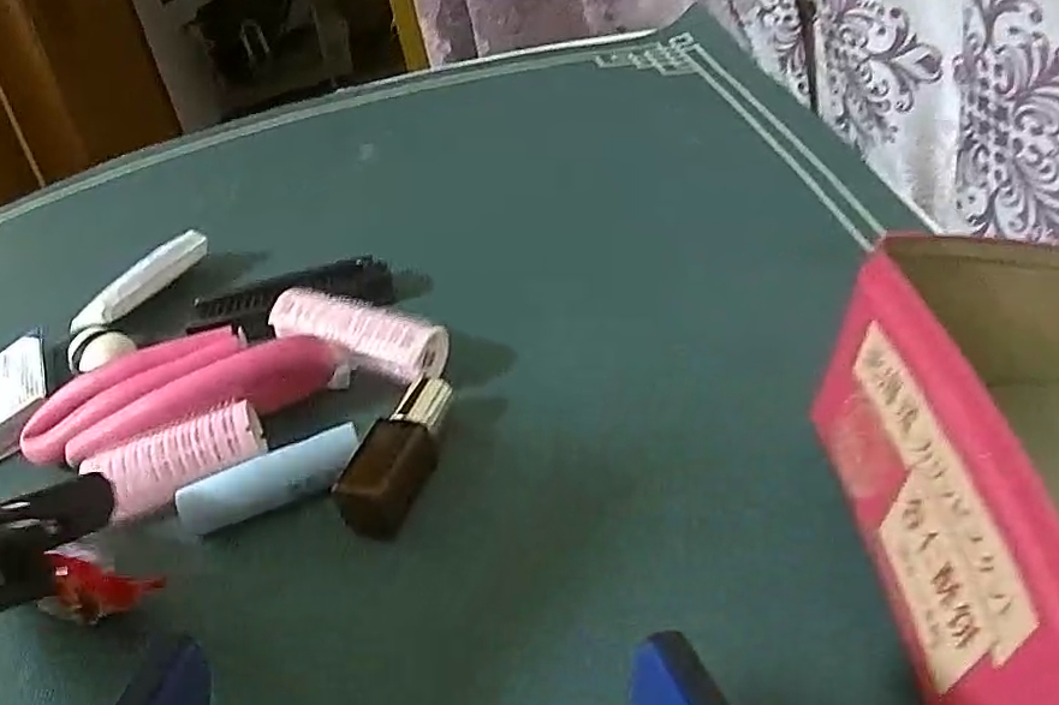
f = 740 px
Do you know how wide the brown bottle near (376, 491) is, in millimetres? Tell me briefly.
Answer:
The brown bottle near (376, 491) has a width of 24mm.
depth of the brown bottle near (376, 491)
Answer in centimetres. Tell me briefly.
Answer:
The camera is separated from the brown bottle near (376, 491) by 23.0cm.
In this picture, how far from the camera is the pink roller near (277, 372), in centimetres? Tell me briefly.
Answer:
The distance from the camera to the pink roller near (277, 372) is 27.4cm.
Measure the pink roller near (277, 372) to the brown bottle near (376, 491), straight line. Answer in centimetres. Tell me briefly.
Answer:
From the pink roller near (277, 372) to the brown bottle near (376, 491) it is 7.3cm.
